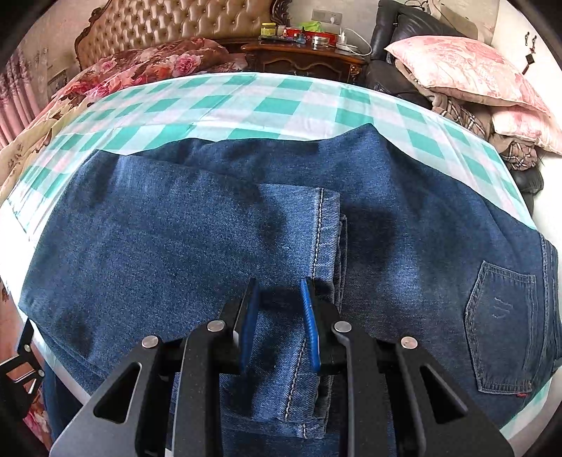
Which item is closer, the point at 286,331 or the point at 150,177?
the point at 286,331

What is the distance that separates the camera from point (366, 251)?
0.13m

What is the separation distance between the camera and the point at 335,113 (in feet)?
0.88

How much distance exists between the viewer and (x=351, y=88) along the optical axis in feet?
1.11

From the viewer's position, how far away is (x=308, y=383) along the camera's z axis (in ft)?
0.28

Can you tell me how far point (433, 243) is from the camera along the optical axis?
136 millimetres

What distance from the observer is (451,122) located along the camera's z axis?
12.52 inches

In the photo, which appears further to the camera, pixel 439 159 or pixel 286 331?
pixel 439 159

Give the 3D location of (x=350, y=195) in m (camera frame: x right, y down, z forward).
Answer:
(0.052, -0.029, 0.158)

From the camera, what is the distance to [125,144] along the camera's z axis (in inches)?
9.08

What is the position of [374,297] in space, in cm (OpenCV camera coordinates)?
(5.6, 3.8, 11.9)

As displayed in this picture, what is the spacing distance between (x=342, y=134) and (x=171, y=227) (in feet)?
0.56

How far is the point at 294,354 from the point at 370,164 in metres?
0.16

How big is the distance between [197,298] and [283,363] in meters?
0.06

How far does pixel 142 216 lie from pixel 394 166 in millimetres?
210

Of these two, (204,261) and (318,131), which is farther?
(318,131)

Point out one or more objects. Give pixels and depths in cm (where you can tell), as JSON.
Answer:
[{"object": "green-and-white checked tablecloth", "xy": [245, 102], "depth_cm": 28.0}, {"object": "dark nightstand", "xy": [305, 59], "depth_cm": 73.1}, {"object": "floral quilt", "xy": [147, 66]}, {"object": "tufted headboard", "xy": [168, 25]}, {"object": "back pocket", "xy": [502, 327]}]

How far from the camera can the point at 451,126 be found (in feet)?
1.00
